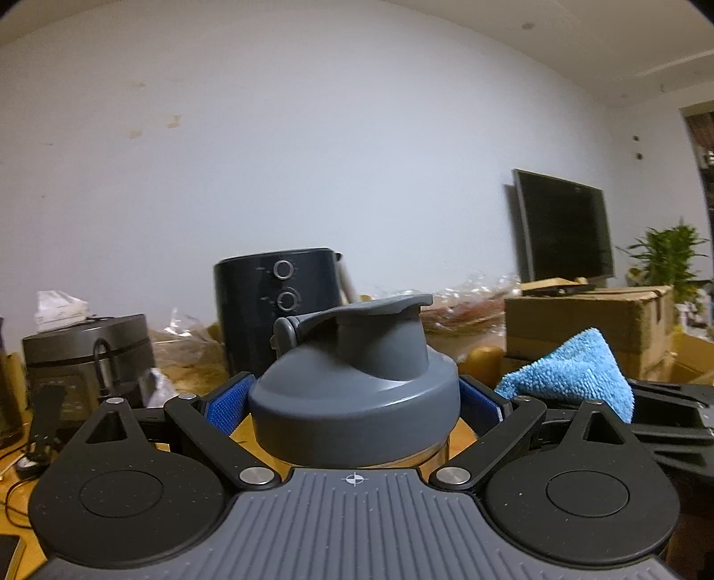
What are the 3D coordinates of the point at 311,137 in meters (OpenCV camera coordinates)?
(-0.156, -0.590, 1.088)

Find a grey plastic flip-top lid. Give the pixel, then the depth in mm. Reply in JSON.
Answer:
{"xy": [357, 379], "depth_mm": 105}

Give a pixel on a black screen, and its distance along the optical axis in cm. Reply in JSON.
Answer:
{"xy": [565, 228], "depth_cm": 147.8}

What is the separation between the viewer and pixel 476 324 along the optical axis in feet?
1.930

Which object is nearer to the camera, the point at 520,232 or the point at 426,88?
the point at 426,88

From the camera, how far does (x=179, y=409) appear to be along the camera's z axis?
88 millimetres

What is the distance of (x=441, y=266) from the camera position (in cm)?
129.1

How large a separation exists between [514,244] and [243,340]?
1349 millimetres

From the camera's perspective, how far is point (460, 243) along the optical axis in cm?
132.6

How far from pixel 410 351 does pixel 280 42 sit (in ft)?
4.757

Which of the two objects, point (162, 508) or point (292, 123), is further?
point (292, 123)

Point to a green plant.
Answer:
(670,254)

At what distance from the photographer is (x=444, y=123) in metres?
1.305

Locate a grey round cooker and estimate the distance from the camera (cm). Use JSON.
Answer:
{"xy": [87, 357], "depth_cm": 39.9}

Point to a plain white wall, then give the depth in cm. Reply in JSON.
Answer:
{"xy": [313, 156], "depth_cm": 109.2}

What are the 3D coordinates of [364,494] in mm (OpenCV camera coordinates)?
(2, 36, 55)

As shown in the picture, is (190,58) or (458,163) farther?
(458,163)

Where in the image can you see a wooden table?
(18, 497)

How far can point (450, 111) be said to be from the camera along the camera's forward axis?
132.1 cm

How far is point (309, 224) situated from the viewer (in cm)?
109.0

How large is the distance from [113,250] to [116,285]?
11.3cm

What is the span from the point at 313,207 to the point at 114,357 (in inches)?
31.97

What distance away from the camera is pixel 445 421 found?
10.6 cm
